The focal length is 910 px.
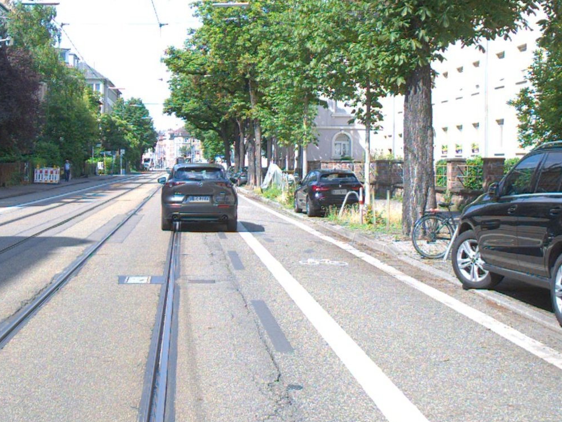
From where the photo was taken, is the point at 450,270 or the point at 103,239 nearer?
the point at 450,270

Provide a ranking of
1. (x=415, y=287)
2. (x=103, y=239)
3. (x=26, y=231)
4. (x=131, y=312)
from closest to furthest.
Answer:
(x=131, y=312) < (x=415, y=287) < (x=103, y=239) < (x=26, y=231)

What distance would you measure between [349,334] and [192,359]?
1.80m

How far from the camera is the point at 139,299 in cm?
1016

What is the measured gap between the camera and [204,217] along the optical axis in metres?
20.5

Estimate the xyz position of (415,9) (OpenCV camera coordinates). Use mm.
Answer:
(2520, -3599, 17281)

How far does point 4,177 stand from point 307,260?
44784mm

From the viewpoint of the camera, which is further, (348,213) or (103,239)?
(348,213)

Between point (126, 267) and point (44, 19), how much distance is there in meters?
61.9

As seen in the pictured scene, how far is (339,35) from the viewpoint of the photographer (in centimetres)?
2248

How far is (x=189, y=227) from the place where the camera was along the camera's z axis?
22.0 metres

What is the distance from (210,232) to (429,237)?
6.20 meters

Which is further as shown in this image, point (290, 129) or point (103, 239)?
point (290, 129)

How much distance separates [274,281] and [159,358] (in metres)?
4.93

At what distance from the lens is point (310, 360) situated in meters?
7.23

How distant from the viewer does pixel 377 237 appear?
18154 millimetres

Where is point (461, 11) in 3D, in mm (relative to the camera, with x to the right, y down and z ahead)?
(3316, -3503, 17057)

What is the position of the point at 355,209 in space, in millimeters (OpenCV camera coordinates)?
(1936, -35, 24144)

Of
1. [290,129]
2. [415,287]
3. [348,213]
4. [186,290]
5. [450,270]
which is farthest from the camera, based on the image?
[290,129]

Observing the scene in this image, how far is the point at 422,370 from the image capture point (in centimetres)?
717

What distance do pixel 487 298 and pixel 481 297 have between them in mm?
152

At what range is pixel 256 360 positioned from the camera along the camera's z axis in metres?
7.13

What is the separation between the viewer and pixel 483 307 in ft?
33.8
